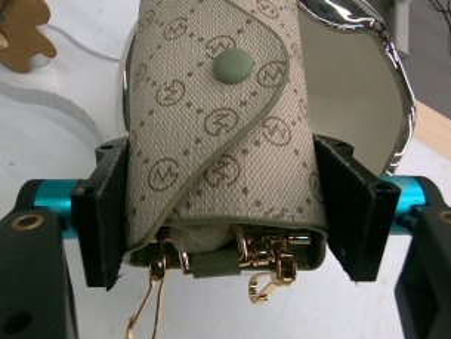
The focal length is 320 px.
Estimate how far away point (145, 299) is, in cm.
16.9
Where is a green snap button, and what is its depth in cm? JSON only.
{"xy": [232, 65], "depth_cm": 9.3}
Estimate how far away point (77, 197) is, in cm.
7.5
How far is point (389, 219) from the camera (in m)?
0.076
